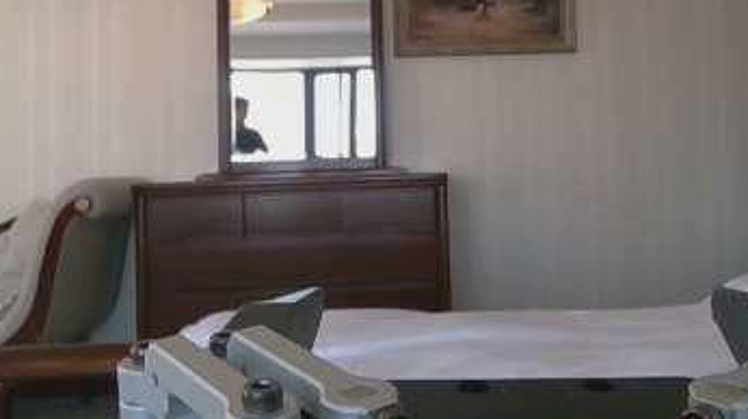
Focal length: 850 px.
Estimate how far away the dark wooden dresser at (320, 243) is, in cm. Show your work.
Physical size ≈ 112.7 cm
Edges: (136, 261), (446, 232)
Apparent size = √((446 − 136)² + (261 − 232)²) = 311 px
Depth = focal length × physical size ÷ apparent size = 850 × 112.7 ÷ 311 = 308.0 cm
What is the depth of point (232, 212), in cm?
311.2
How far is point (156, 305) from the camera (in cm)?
305.5
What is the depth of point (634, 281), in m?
3.723
